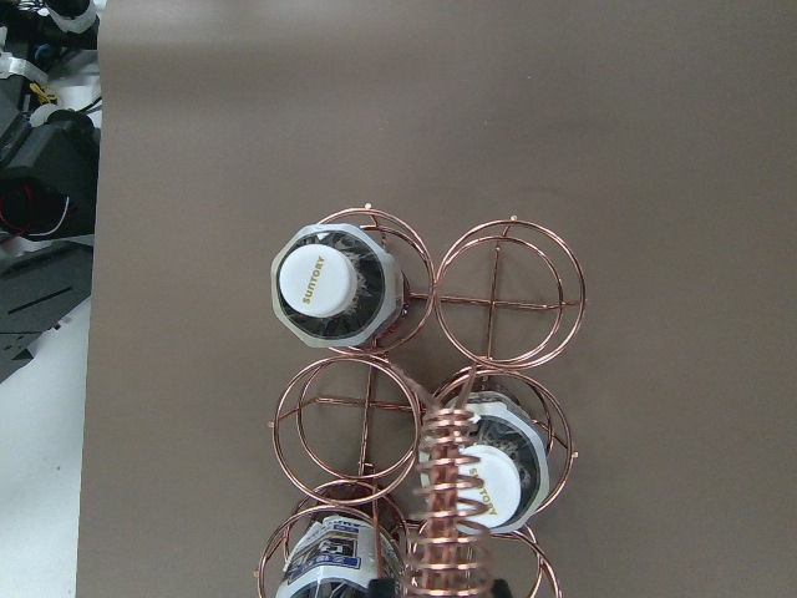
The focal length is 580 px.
Not the length, the width: how wide is the white bottle cap near x=316, y=274?
1: 2.6 inches
2: 0.6 inches
3: 1.2 inches
4: 5.5 inches
=> 3
Could you estimate how far the white bottle cap near x=316, y=274 is from the camera?
1: 18.1 inches
2: 9.3 inches
=> 2
